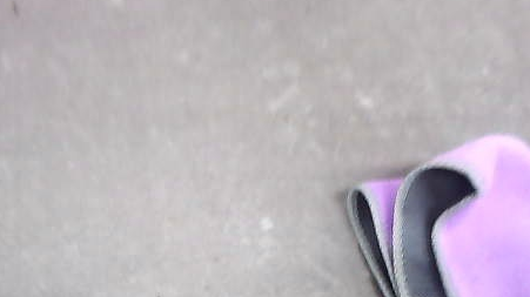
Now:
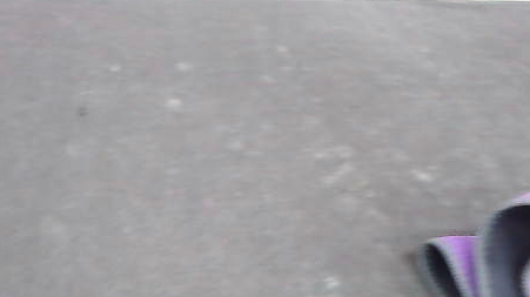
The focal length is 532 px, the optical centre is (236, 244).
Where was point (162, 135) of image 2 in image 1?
[103, 43]
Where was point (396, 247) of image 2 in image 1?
[329, 185]
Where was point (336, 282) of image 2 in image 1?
[271, 223]
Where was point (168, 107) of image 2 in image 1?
[110, 3]
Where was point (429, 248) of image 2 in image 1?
[358, 194]
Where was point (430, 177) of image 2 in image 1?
[372, 103]
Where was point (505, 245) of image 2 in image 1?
[422, 199]
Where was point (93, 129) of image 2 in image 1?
[28, 34]
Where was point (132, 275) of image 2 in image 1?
[78, 217]
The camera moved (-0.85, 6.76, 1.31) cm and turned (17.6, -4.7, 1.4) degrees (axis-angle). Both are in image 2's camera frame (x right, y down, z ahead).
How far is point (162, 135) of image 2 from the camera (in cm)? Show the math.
In image 1: (103, 43)
Lens distortion: small
Without the rotation = (103, 43) rotated by (-17.6, 4.7, -1.4) degrees = (153, 220)
Shift in y = 220 - 135 = 85 px
Pixels from centre = 220 - 244 = -24 px
Depth = (focal length * move down - pixels from centre * move ahead) / shift = (532 * 6.76 - (-24) * 1.31) / 85 = (3596.32 - (-31.44)) / 85 = 3627.76 / 85 = 42.7 cm
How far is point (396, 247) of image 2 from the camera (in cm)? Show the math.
In image 1: (329, 185)
Lens distortion: small
Without the rotation = (329, 185) rotated by (-17.6, 4.7, -1.4) degrees = (377, 348)
Shift in y = 348 - 247 = 101 px
Pixels from centre = 348 - 244 = 104 px
Depth = (focal length * move down - pixels from centre * move ahead) / shift = (532 * 6.76 - 104 * 1.31) / 101 = (3596.32 - 136.24) / 101 = 3460.08 / 101 = 34.3 cm
